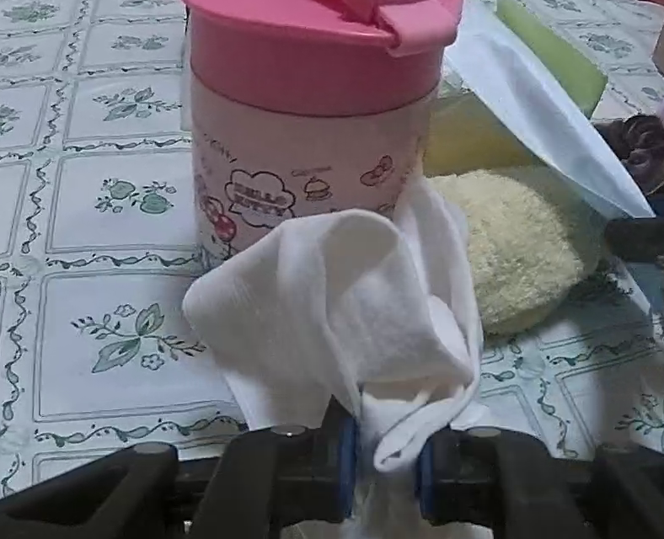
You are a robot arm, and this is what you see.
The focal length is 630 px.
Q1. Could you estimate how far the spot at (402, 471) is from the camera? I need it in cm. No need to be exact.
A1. 12 cm

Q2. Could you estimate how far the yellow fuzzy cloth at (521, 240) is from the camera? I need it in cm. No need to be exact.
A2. 23 cm

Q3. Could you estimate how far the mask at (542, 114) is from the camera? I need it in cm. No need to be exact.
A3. 24 cm

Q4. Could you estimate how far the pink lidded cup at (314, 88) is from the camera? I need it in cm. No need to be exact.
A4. 17 cm

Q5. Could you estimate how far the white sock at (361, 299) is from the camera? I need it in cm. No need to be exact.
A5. 13 cm

